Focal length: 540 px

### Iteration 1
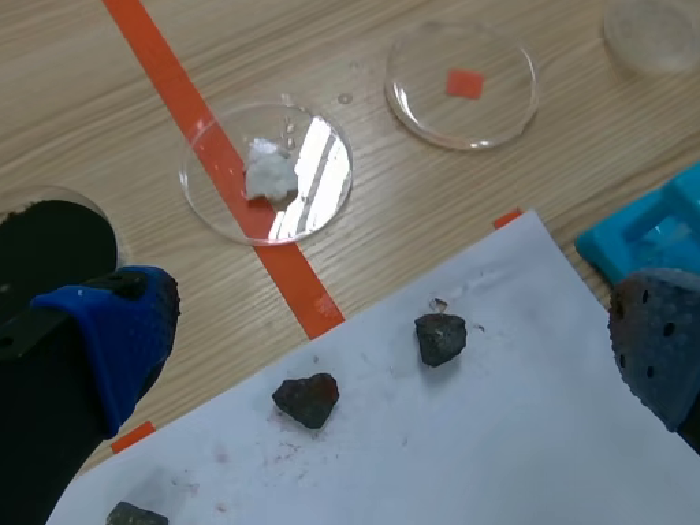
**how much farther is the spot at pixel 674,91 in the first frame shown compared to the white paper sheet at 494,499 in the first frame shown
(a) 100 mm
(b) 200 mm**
(a) 100 mm

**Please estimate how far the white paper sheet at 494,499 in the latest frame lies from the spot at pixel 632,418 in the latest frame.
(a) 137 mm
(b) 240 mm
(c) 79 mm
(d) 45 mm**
(c) 79 mm


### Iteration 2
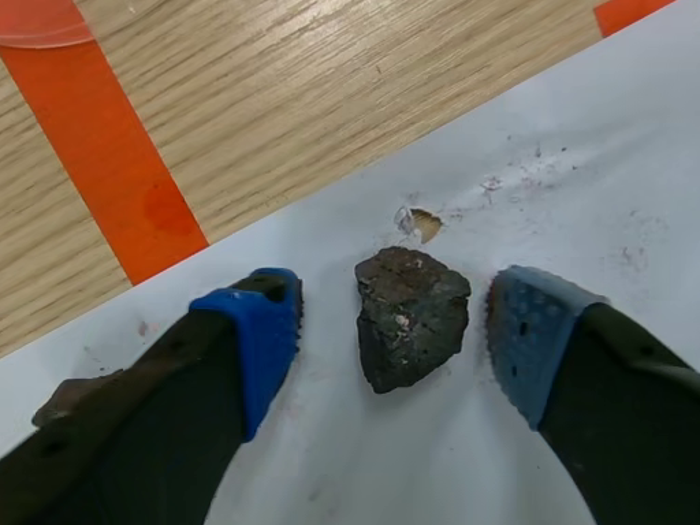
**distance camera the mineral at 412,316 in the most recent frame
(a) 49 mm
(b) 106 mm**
(b) 106 mm

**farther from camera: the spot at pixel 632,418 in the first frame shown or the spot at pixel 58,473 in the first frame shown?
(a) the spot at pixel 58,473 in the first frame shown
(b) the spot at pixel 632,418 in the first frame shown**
(b) the spot at pixel 632,418 in the first frame shown

